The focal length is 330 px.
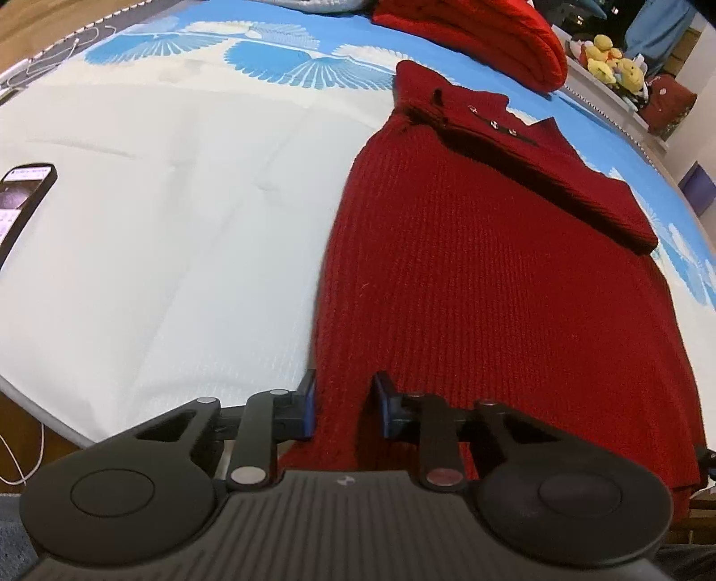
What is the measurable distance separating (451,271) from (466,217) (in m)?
0.069

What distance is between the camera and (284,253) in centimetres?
21.4

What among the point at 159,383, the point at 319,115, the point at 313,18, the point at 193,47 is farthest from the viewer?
the point at 313,18

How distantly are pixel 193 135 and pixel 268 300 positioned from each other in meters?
0.188

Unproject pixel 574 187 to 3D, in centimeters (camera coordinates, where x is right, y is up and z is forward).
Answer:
(26.5, 13.3, 31.6)

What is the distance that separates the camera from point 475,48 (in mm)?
669

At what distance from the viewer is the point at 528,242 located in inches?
10.34

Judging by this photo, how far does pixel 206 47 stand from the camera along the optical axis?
375mm

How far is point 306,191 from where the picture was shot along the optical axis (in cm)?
24.9

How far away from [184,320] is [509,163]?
13.24 inches

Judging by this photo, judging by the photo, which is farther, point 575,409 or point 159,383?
point 575,409

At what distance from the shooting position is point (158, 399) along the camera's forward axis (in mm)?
149

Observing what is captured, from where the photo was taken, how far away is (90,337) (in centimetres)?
15.3

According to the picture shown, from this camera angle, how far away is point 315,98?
1.098 ft

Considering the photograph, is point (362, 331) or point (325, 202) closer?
point (362, 331)

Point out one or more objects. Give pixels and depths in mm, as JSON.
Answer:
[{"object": "red sweater", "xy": [483, 286], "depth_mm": 216}]

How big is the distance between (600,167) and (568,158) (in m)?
0.315

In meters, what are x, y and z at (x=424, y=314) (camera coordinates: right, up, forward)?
(0.043, -0.008, 0.190)
